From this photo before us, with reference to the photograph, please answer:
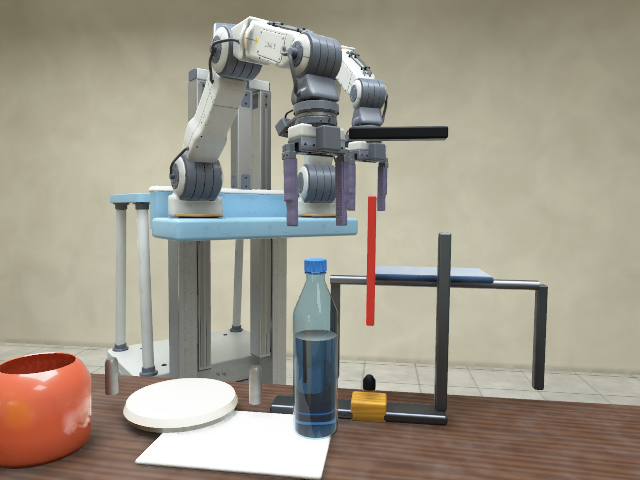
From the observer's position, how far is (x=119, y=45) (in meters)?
3.598

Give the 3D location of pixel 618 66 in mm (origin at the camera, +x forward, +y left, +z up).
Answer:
(3148, -1967, 1143)

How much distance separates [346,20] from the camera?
11.035 feet

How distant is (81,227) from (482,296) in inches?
120.82

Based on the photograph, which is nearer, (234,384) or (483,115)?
(234,384)

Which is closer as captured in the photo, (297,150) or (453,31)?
(297,150)

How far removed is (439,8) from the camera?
3275 millimetres

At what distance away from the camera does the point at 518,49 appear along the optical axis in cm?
322.4

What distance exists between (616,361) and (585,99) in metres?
1.787

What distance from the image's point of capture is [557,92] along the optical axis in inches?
126.29

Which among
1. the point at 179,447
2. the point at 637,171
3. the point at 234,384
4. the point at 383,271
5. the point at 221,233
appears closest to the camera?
the point at 179,447

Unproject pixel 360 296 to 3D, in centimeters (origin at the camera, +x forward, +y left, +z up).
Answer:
(347.2, -29.4, -41.1)

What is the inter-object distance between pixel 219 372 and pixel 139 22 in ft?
10.082

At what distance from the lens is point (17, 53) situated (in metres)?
3.713

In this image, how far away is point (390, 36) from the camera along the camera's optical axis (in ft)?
10.926

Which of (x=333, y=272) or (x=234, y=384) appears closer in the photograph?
(x=234, y=384)

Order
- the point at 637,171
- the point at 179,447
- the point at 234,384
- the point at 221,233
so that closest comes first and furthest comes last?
the point at 179,447
the point at 234,384
the point at 221,233
the point at 637,171

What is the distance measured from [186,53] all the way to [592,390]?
358.2cm

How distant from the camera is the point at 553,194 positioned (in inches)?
128.01

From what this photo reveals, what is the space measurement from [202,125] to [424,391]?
238.8cm

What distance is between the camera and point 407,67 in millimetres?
3328

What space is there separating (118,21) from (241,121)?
2.912 metres

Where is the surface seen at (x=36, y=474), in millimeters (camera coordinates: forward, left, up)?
(634, 376, -311)
